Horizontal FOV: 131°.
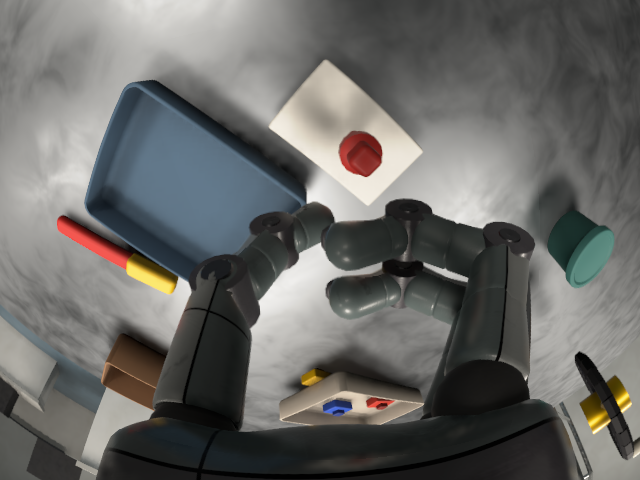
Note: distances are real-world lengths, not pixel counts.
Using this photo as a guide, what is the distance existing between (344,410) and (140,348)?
0.28 metres

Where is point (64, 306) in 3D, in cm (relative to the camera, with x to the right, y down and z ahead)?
(-34.2, 8.9, 25.7)

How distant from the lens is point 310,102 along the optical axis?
0.470 ft

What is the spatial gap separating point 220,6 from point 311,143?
0.354 feet

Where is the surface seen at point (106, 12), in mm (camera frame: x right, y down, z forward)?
(-148, -157, 107)

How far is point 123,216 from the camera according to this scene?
18.6 centimetres

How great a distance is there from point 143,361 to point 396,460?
1.157 ft

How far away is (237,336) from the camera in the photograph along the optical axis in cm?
6.7

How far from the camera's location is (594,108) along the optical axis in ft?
0.48

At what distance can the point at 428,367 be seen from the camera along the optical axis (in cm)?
33.1

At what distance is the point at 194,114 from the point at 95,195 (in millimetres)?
109

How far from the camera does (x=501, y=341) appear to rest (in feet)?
0.14

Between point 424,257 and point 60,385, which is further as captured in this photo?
point 60,385

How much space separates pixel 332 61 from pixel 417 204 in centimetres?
11.3

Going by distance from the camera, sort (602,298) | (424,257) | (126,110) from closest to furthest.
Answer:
(424,257), (126,110), (602,298)

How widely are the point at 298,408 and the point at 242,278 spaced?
11.07 inches

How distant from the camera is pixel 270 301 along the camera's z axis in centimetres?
24.9

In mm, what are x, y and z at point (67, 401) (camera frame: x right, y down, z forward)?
(-3946, 2524, 2571)

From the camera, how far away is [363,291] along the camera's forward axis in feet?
0.31

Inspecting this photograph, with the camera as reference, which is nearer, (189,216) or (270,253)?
(270,253)

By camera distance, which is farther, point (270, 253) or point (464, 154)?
point (464, 154)

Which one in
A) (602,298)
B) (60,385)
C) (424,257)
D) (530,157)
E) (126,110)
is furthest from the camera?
(60,385)

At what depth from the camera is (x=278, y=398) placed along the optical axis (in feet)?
1.18
